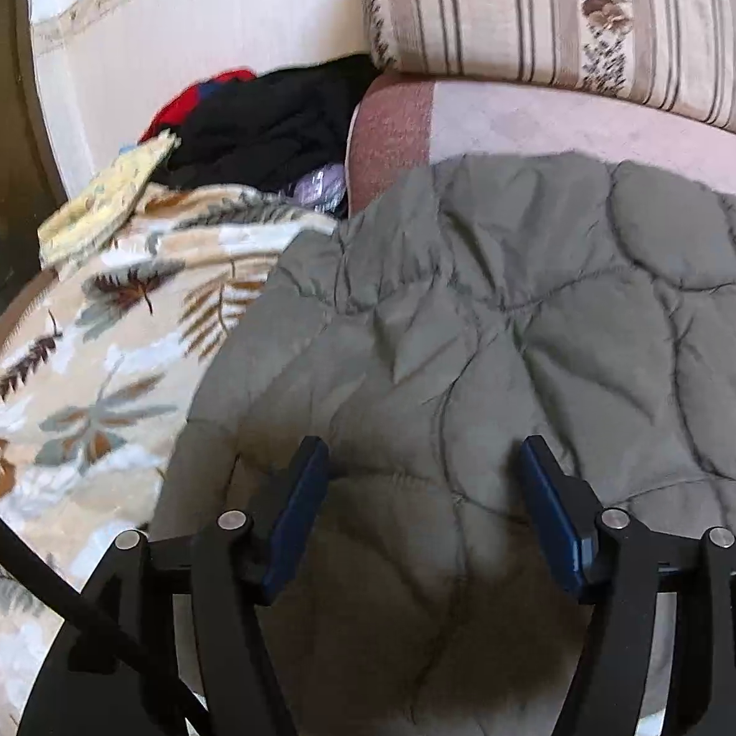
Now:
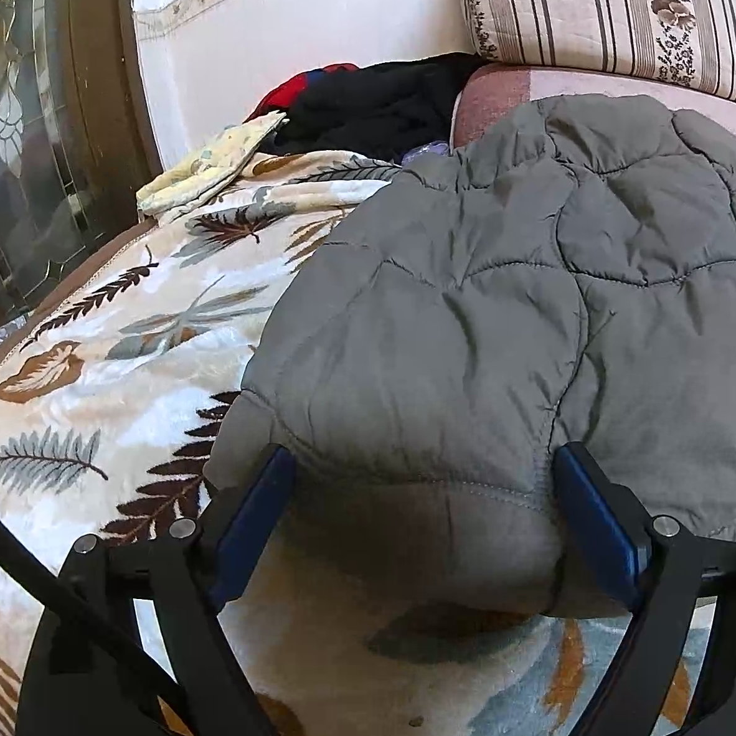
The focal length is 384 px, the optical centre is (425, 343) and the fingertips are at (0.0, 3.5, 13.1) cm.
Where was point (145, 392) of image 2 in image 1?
[79, 525]
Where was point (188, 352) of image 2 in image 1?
[105, 477]
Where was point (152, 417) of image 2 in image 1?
[92, 550]
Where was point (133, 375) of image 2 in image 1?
[63, 503]
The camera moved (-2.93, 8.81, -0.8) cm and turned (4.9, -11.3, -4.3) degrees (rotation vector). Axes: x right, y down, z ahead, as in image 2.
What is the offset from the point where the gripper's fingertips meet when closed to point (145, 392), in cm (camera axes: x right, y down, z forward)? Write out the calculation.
In image 1: (79, 525)
Lens distortion: too large to triangulate
Depth ≈ 19.6 cm
Right of the camera ≈ -17.9 cm
Down from the camera ≈ 3.2 cm
Offset = (right, down, depth) − fingertips = (-17.9, 3.2, 19.6) − (0.0, 3.5, 13.1) = (-17.9, -0.3, 6.5) cm
Between the fingers? no
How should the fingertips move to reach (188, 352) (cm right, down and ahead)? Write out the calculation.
In image 1: (105, 477)
Lens distortion: too large to triangulate
Depth ≈ 22.6 cm
Right of the camera ≈ -16.1 cm
Down from the camera ≈ 0.6 cm
Offset = (right, down, depth) − fingertips = (-16.1, 0.6, 22.6) − (0.0, 3.5, 13.1) = (-16.1, -2.9, 9.5) cm
Between the fingers? no
